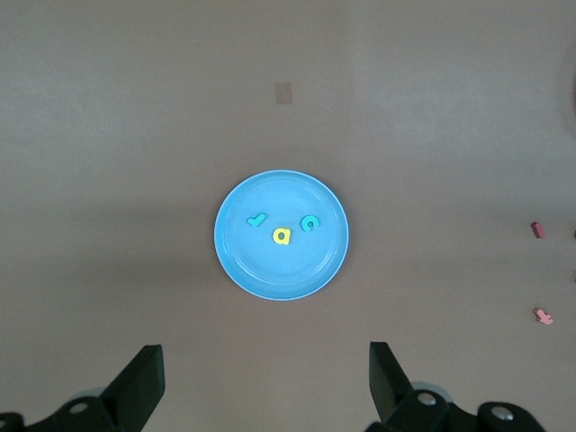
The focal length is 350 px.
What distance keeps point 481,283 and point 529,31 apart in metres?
0.376

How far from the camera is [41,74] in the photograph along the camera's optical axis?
48.6 centimetres

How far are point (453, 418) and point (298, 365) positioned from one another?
0.518m

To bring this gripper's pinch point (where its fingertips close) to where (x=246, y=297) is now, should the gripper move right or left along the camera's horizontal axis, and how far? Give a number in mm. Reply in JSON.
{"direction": "left", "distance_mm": 61}

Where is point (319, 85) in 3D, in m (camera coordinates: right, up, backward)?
(0.040, 0.191, -0.497)

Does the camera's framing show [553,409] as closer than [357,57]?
No

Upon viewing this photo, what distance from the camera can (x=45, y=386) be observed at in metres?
0.577

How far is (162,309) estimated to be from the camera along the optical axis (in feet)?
1.823

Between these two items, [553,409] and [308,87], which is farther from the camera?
[553,409]

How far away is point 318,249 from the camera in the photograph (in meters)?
0.537

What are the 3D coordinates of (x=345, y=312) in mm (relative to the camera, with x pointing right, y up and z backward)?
(88, -150, -564)

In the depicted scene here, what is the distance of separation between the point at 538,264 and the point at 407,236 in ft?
0.732

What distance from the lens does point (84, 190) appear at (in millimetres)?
518

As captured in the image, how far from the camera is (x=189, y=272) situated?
545 mm

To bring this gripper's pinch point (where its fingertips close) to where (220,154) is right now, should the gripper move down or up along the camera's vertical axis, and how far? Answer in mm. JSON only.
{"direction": "up", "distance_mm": 159}

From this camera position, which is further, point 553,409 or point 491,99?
point 553,409

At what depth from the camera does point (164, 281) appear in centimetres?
54.7

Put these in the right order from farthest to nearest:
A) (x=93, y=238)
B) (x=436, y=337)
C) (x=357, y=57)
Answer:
(x=436, y=337) → (x=93, y=238) → (x=357, y=57)

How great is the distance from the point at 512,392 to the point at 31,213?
2.761 ft

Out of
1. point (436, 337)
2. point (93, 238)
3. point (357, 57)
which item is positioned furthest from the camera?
point (436, 337)

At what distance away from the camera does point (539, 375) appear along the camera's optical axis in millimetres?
596

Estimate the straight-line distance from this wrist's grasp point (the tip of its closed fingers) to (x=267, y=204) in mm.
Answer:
371

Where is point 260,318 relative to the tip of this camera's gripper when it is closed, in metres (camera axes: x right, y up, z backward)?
(-0.039, -0.096, -0.398)

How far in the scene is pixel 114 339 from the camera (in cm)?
56.4

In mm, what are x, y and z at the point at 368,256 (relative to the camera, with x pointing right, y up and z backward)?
(122, -57, -547)

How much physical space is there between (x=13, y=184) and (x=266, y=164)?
1.240 ft

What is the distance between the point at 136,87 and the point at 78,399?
0.482 m
